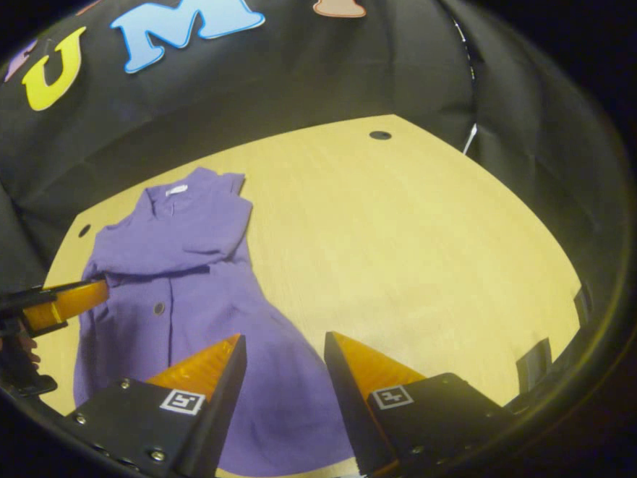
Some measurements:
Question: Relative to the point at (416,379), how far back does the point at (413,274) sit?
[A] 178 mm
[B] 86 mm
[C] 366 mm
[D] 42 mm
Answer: A

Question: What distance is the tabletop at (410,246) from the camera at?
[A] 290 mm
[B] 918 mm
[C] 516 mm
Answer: A

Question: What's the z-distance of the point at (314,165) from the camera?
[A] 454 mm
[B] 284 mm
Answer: A

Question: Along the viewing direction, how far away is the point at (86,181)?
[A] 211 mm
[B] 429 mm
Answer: B

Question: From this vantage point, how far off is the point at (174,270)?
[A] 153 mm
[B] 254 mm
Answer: B

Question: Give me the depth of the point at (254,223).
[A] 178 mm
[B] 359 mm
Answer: B

